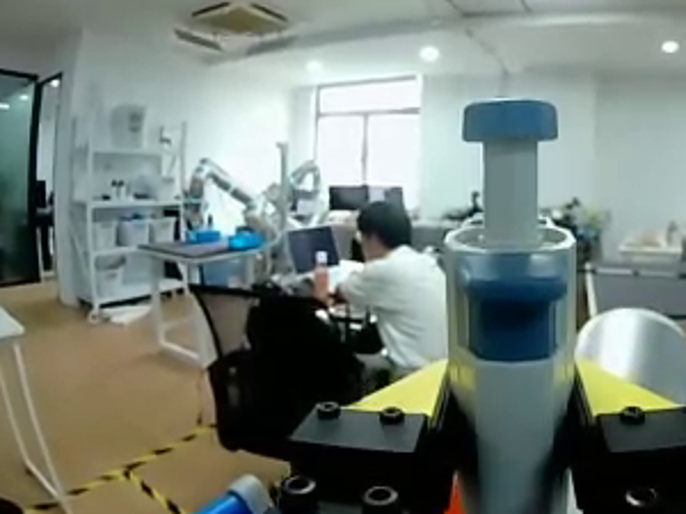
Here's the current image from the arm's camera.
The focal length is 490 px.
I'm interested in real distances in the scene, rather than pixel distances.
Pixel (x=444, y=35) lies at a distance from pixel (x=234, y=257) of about 2.55 m.
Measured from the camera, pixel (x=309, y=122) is 6.31 m away.
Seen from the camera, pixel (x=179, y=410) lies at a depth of 2.54 m.
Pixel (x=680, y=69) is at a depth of 3.88 m.
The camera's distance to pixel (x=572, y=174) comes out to 4.65 m.
